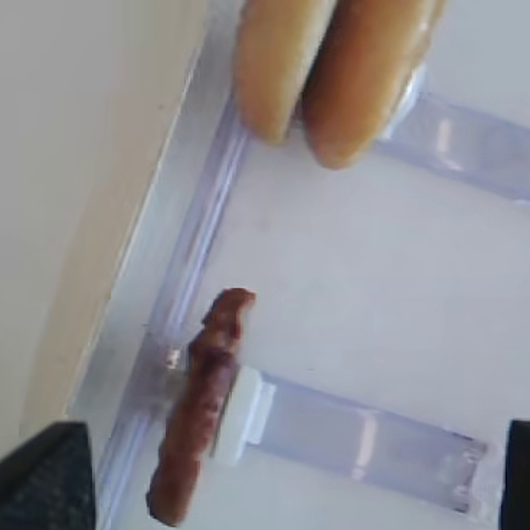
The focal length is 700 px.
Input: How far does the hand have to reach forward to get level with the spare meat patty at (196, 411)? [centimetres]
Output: about 9.4 centimeters
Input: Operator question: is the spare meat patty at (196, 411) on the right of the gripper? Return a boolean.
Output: false
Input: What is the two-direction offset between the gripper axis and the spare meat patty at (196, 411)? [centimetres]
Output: 3.2 centimeters left and 4.1 centimeters down
